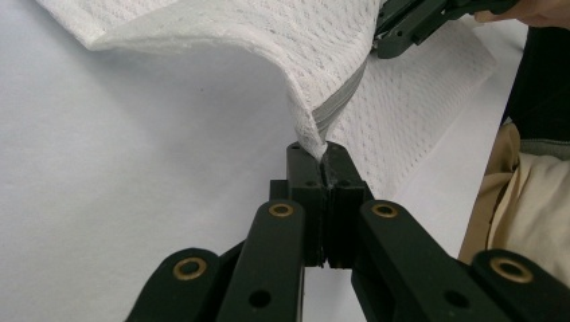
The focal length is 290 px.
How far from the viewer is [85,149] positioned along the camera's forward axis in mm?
117

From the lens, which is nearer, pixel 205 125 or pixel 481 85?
pixel 205 125

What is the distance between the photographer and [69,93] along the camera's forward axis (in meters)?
0.120

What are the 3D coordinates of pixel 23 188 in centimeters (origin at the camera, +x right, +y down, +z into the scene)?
(-9.5, 1.0, 10.5)

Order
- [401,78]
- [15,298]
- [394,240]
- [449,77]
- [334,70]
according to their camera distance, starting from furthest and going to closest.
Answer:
[449,77] > [401,78] > [334,70] > [15,298] > [394,240]

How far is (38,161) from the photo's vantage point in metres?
0.109

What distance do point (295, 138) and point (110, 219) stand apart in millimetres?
94

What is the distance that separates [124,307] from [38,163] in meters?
0.064

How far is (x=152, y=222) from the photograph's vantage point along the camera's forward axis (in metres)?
0.119

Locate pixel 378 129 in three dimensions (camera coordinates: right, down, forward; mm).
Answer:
(59, -20, 183)

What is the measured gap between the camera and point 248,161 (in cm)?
14.5

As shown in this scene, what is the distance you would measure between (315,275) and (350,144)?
7.5 cm

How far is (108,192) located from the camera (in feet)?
0.380

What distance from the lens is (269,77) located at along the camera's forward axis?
16.4cm

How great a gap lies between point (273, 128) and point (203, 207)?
0.182 ft

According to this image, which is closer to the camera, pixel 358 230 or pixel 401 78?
pixel 358 230

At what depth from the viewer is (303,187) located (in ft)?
0.271

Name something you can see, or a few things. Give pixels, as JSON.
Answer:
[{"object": "grey zip", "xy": [343, 106]}]
